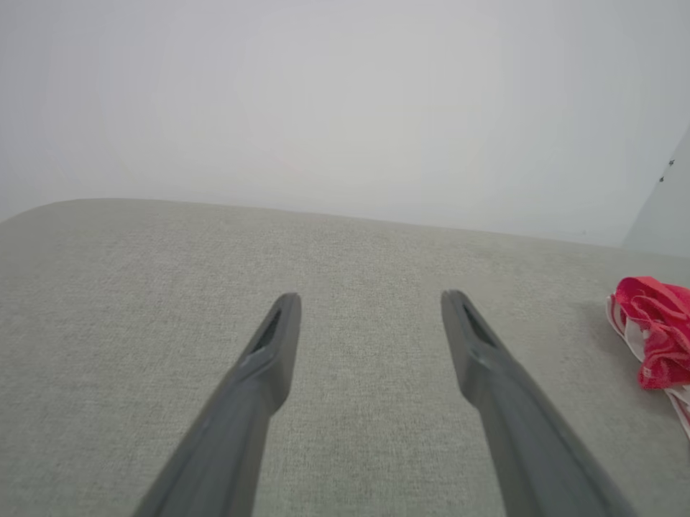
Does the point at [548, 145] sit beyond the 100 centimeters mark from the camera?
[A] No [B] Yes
A
